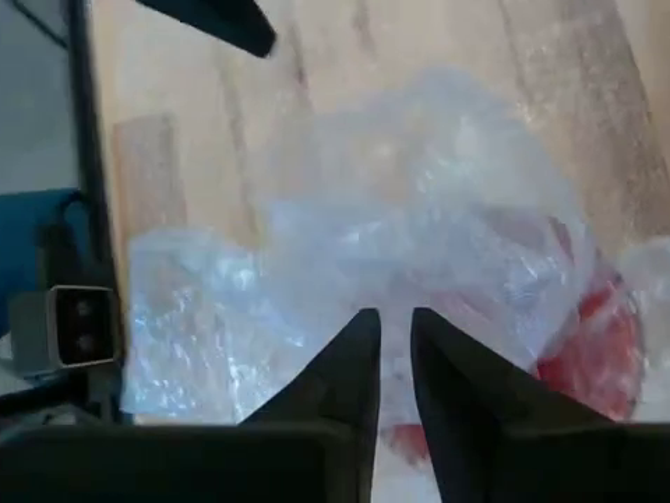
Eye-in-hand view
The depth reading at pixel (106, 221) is 0.271 m.
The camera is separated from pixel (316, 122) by 0.252 m.
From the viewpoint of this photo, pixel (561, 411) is 0.059 m away.
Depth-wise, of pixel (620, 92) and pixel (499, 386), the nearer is pixel (499, 386).
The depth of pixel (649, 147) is 0.219 m.
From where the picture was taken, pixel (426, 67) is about 0.243 m away.
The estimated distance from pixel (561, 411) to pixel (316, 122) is 0.218 m.
